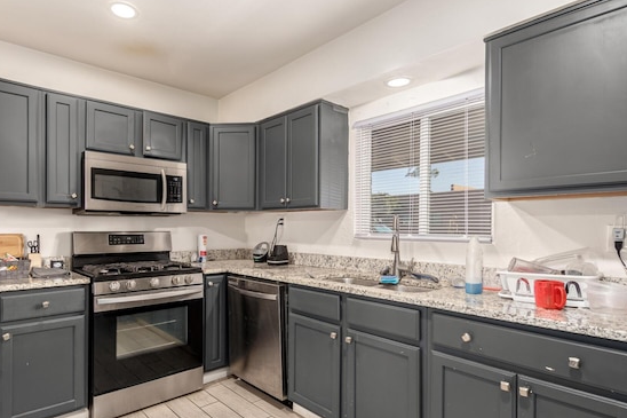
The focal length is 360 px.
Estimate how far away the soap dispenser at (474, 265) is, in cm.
193.7
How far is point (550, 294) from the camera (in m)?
1.558
